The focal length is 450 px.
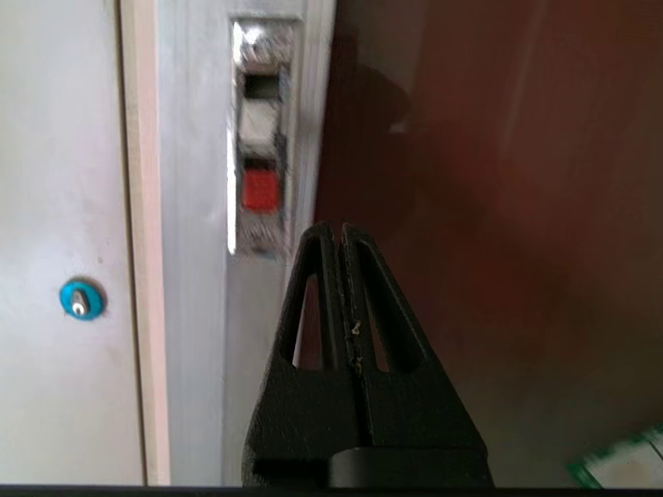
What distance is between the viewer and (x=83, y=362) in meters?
0.517

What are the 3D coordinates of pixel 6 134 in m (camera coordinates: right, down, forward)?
(-0.334, -0.117, 0.429)

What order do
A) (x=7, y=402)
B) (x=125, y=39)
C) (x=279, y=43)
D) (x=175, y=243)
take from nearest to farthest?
(x=279, y=43)
(x=175, y=243)
(x=125, y=39)
(x=7, y=402)

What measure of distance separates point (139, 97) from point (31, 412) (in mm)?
438

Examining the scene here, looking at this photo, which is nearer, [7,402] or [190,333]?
[190,333]

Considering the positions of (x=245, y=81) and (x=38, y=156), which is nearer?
(x=245, y=81)

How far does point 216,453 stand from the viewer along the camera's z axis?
9.93 inches

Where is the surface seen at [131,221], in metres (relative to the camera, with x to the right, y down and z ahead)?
(-0.211, -0.029, 0.452)

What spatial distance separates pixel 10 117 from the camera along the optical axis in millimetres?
423

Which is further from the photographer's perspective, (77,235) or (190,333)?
(77,235)

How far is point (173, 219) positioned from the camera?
20.2 centimetres

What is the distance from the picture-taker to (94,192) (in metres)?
0.445

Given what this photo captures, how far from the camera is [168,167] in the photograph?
19.3 centimetres

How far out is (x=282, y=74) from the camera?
6.01 inches

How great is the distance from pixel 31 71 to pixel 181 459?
1.273ft

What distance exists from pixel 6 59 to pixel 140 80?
0.140 meters

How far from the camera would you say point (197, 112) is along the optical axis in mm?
183

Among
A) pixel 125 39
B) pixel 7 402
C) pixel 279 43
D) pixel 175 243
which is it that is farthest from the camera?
pixel 7 402

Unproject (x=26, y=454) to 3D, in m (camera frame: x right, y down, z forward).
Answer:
(-0.416, 0.281, 0.569)

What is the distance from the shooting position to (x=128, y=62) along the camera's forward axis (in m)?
0.395

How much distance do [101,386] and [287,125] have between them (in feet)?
1.662

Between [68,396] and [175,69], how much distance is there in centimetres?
51.9

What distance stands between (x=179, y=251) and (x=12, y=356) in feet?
1.542
